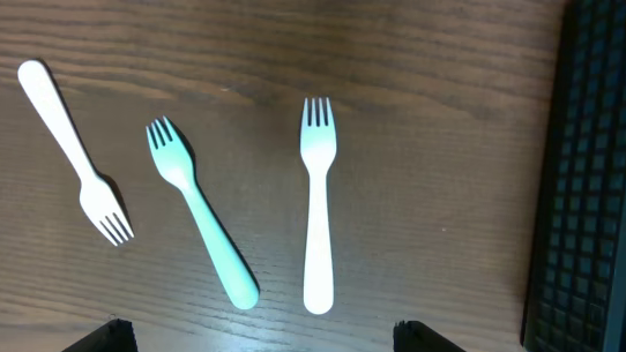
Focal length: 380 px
How far would my fingertips travel in a straight line to get to the white handle seen at (35, 80)? (Unit: centimeters)
Right now, the white handle seen at (35, 80) is 29.4 cm from the gripper tips.
How far would my fingertips travel in a straight line to get to the white fork seen at (99, 203)? (Unit: centimeters)
Right now, the white fork seen at (99, 203) is 22.9 cm from the gripper tips.
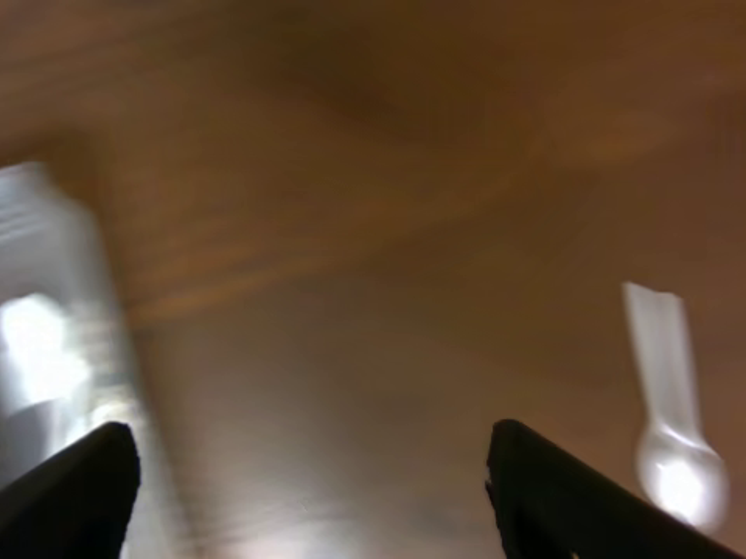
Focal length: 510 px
How far would my fingertips travel in a straight line to get to the white spoon seen at (683, 468)? (Unit: centimeters)
Right now, the white spoon seen at (683, 468) is 39.7 cm from the gripper tips.
